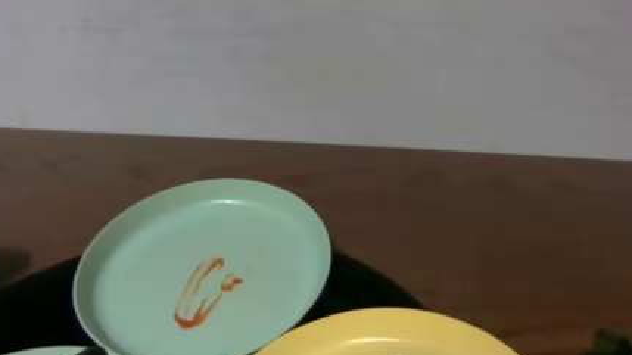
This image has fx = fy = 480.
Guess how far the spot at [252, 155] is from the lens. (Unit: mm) 608 millimetres, roughly.
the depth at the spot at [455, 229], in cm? It's about 44.9 centimetres away.
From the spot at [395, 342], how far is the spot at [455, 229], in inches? It comes to 7.5 inches.
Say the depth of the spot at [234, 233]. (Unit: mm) Looks like 398 millimetres.
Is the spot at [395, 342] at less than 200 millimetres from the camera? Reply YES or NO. NO
